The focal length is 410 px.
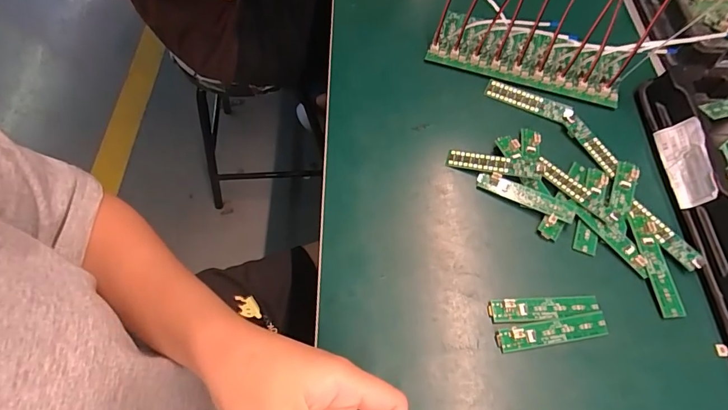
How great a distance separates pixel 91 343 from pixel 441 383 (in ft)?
0.728

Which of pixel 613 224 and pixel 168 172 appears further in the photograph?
pixel 168 172

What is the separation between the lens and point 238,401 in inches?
8.20

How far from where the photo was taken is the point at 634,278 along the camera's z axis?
0.333m

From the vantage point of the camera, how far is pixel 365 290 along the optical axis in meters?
0.333

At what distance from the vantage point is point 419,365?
0.303 m

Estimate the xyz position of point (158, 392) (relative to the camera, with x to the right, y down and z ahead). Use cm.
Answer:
(-12.6, 11.5, 25.1)

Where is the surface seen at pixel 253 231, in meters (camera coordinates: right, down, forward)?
(-0.317, 0.076, 1.172)

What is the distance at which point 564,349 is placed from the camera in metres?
0.306

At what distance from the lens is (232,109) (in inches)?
52.07

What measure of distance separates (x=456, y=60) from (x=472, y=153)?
0.396ft

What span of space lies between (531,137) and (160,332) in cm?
34.7

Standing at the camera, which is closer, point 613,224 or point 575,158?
point 613,224

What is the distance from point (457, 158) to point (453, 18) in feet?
0.641

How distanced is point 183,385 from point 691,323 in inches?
14.97

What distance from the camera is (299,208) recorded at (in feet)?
3.726

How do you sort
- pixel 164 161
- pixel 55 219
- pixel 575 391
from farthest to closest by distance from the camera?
pixel 164 161
pixel 575 391
pixel 55 219

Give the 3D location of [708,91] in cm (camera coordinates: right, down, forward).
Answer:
(33.4, -11.1, 39.8)

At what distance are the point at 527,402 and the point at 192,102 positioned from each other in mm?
1009

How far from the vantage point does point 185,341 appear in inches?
9.09

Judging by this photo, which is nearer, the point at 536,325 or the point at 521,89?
the point at 536,325

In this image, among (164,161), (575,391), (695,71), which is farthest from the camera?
(164,161)

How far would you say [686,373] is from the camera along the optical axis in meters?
0.300
